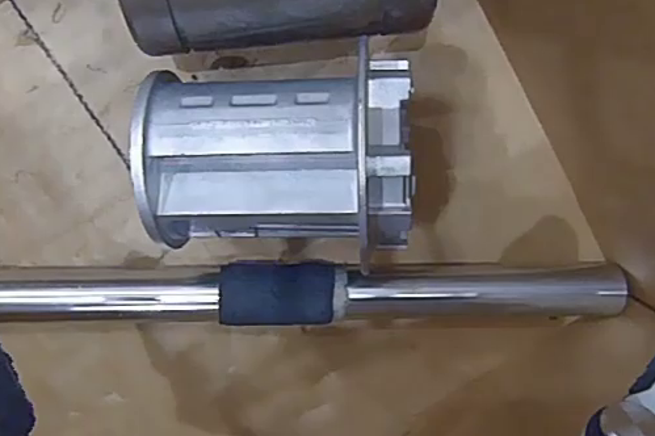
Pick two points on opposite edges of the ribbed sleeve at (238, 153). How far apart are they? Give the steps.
Physical size ≈ 6.1 cm
Edges: (129, 156), (409, 149)
Apparent size = √((409 − 129)² + (156 − 149)²) = 280 px
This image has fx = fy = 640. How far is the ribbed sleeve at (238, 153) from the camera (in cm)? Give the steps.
Depth = focal length × physical size ÷ apparent size = 640 × 6.1 ÷ 280 = 13.9 cm
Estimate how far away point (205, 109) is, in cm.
14.1
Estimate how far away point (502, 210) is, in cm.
19.5
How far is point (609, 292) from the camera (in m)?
0.186
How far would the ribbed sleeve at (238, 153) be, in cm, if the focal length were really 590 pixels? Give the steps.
Depth = focal length × physical size ÷ apparent size = 590 × 6.1 ÷ 280 = 12.9 cm
